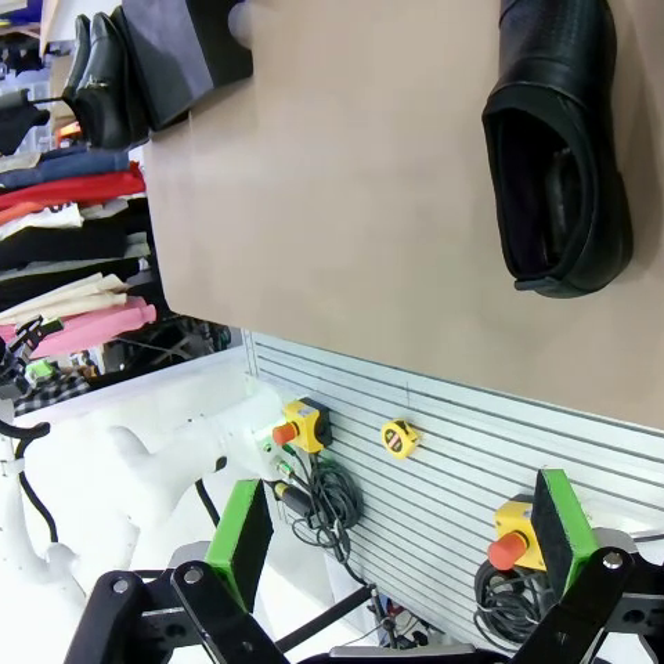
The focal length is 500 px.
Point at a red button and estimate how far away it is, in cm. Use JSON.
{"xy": [511, 547], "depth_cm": 54.9}
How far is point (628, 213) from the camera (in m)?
0.306
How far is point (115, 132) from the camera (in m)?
0.674
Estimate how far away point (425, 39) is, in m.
0.386
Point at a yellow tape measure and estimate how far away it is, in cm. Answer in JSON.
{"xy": [397, 435], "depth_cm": 75.9}
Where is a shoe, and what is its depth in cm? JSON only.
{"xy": [563, 210], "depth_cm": 31.6}
